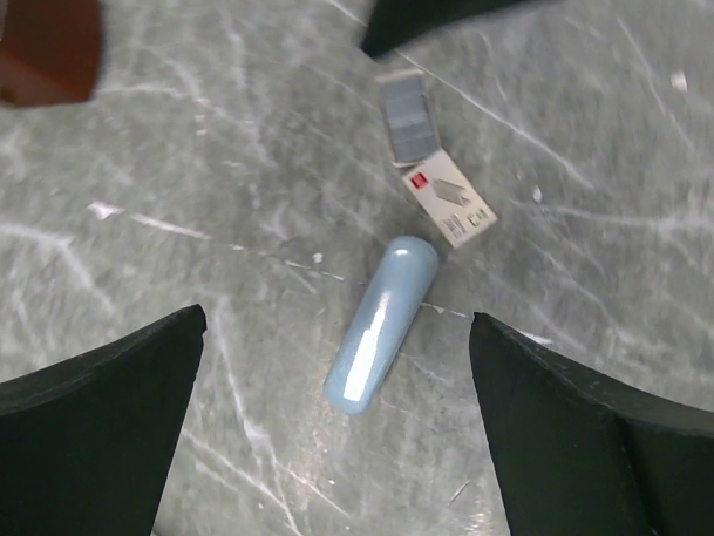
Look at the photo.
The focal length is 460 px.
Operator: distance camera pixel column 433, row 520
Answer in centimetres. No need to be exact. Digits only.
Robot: 28
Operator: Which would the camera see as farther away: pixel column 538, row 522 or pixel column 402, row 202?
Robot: pixel column 402, row 202
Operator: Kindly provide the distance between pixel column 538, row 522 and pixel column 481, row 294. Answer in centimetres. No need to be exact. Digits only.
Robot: 20
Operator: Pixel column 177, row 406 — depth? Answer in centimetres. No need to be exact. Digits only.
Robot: 13
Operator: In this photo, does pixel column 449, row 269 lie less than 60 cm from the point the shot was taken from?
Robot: yes
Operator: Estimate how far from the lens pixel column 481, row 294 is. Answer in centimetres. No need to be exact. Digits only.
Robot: 28
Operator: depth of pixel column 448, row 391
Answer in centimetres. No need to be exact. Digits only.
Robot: 28
